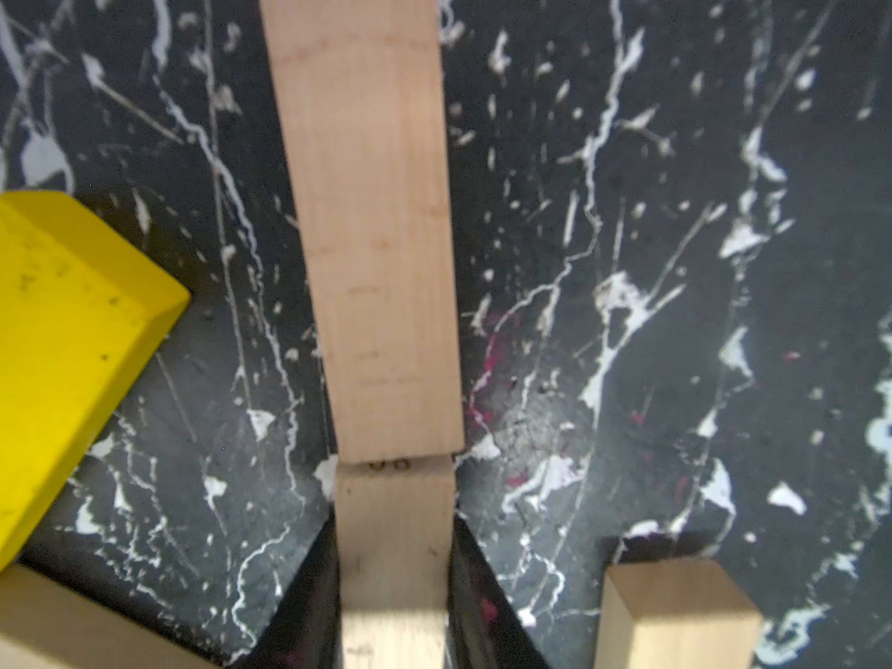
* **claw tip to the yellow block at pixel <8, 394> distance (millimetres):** 86
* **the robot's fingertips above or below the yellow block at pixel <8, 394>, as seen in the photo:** below
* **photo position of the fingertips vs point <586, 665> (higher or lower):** higher
